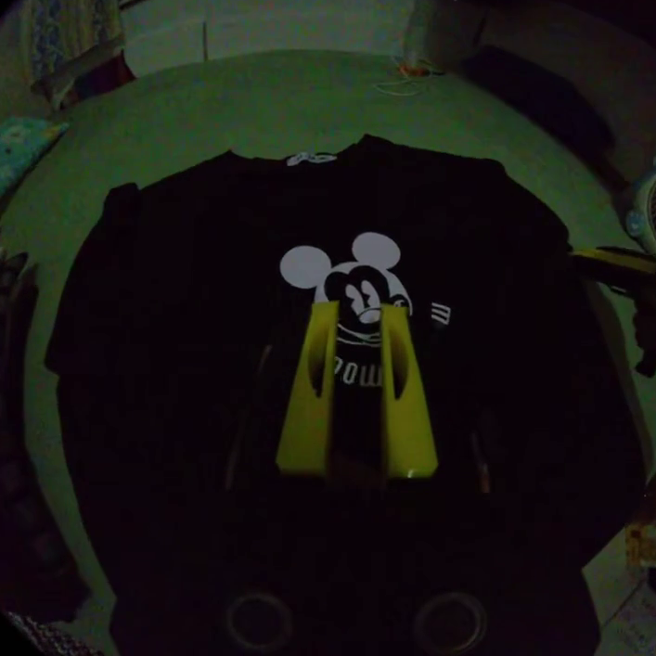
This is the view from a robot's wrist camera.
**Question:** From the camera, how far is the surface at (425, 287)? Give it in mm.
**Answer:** ~338 millimeters

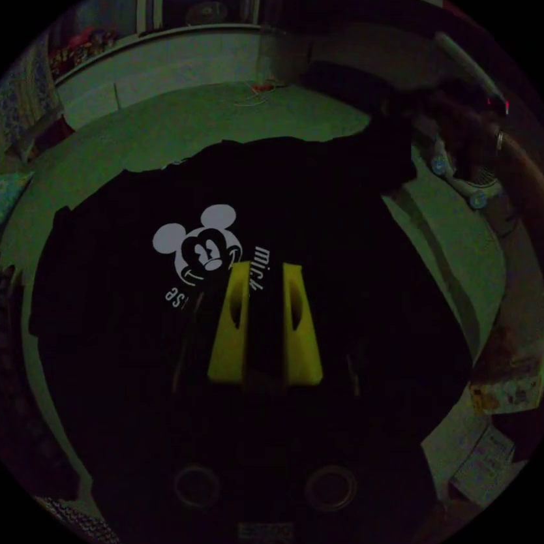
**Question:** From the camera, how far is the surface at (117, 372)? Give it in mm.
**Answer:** ~211 millimeters

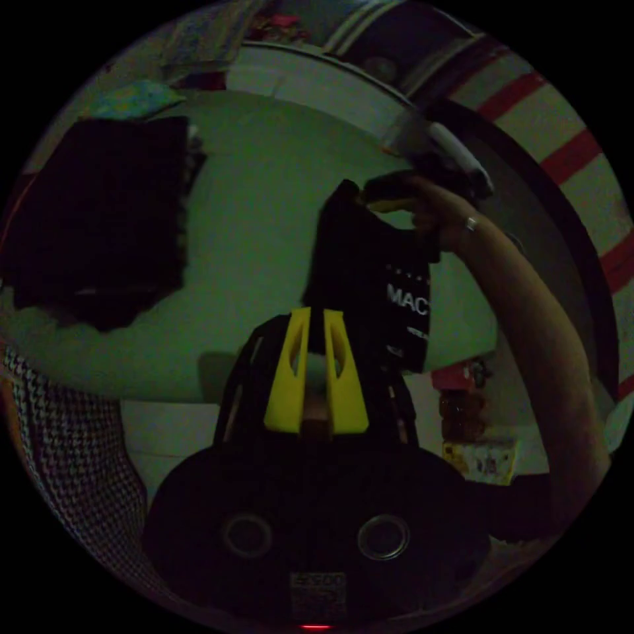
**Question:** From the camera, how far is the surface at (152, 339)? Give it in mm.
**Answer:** ~275 millimeters

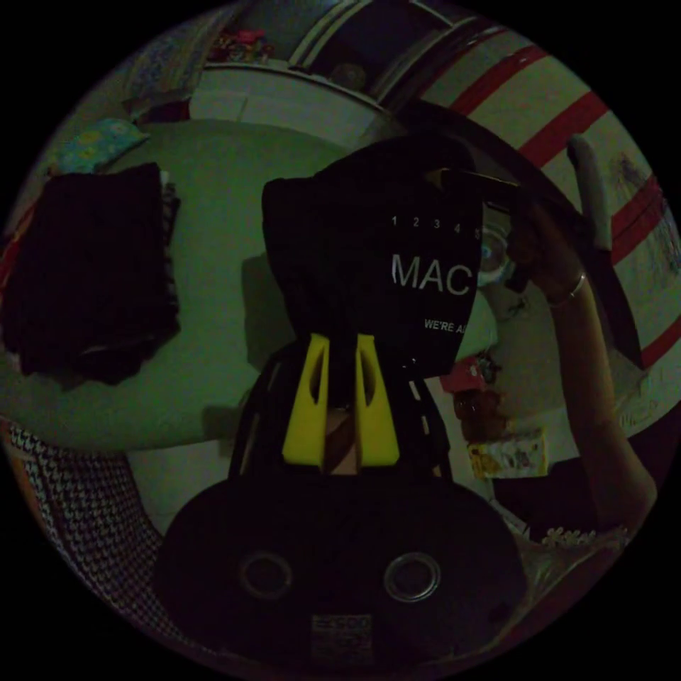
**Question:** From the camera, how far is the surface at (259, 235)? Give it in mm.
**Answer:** ~438 millimeters

